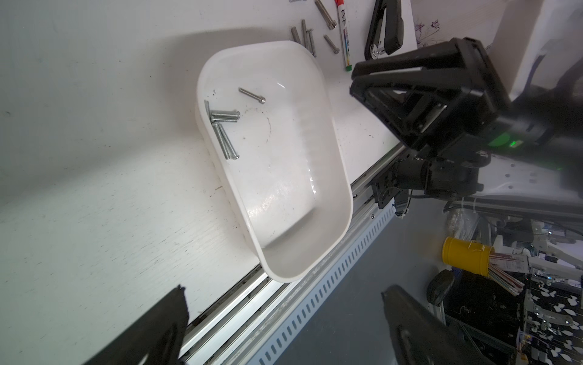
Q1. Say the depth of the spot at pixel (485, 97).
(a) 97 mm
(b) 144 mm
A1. b

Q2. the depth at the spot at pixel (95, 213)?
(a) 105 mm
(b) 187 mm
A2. b

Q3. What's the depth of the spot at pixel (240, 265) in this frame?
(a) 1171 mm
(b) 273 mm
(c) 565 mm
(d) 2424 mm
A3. b

